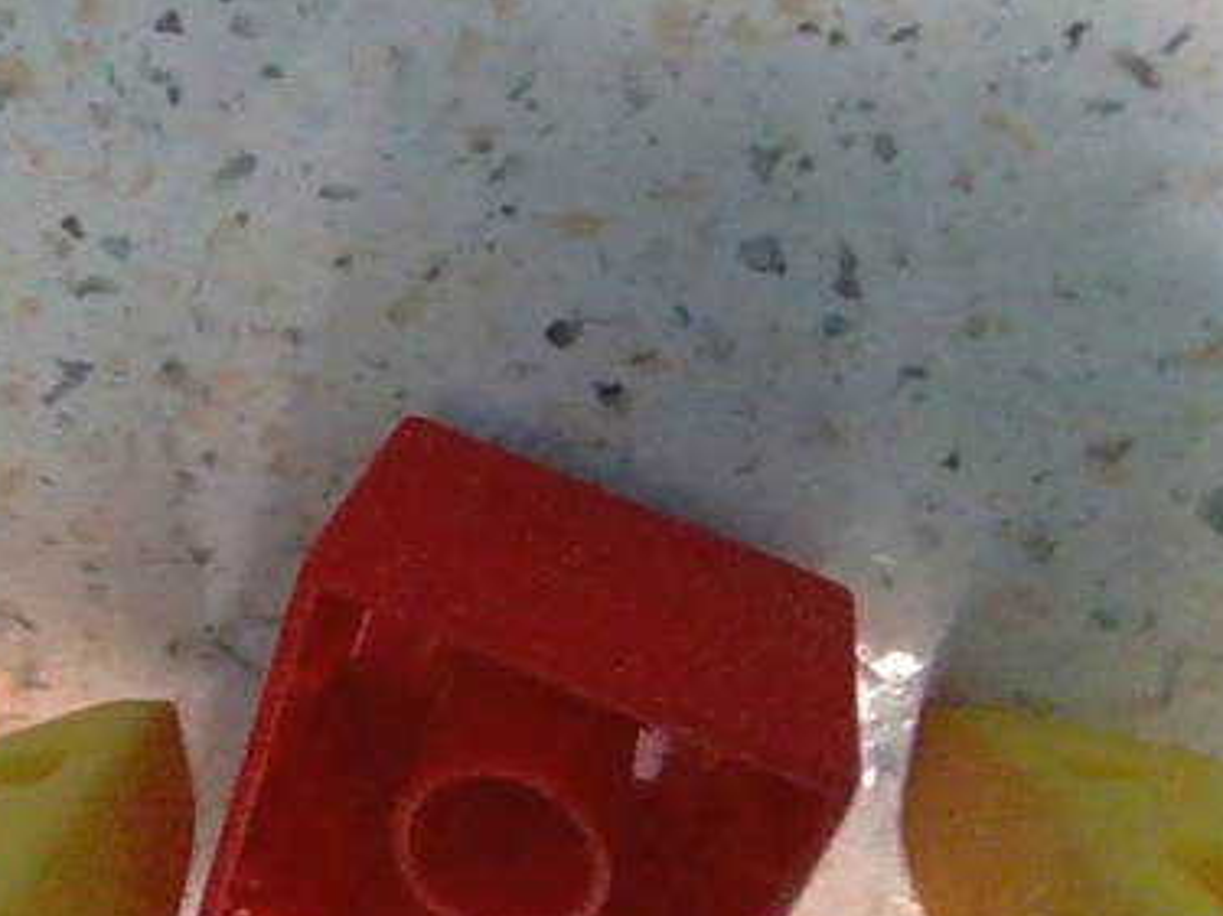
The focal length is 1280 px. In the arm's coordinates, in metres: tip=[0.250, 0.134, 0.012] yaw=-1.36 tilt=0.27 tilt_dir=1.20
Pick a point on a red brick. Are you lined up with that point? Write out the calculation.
Red brick: at (569, 637)
Spot straight below the gripper: (555, 767)
Error right in the image ≈ 0.004 m
Error up in the image ≈ 0.019 m
Image right, in the arm's axes = (cos(yaw), sin(yaw)) = (cos(-1.36), sin(-1.36)) = (0.209, -0.978)
Image up, in the arm's axes = (-sin(yaw), cos(yaw)) = (0.978, 0.209)
Move = error right * image right + error up * image up = 0.004 * (0.209, -0.978) + 0.019 * (0.978, 0.209) = (0.019, 0.000) m
Target = tip + move = (0.250, 0.134) + (0.019, 0.000) = (0.269, 0.134) m
Length of the move = sqrt(0.019^2 + 0.000^2) = 0.019 m
Lined up (within 0.02 m)? 0.019 < 0.02, so yes
